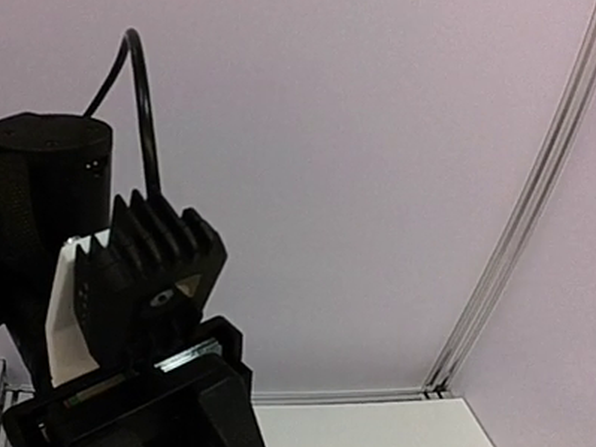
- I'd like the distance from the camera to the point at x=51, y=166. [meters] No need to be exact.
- Its depth is about 0.19 m.
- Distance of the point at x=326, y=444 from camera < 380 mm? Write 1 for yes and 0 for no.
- 0
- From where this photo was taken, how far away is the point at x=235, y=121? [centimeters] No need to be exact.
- Maybe 56 cm.
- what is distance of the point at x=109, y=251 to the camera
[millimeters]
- About 118 mm.
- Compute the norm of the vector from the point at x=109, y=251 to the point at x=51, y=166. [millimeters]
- 93 mm
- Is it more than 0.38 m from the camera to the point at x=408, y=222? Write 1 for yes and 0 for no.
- 1
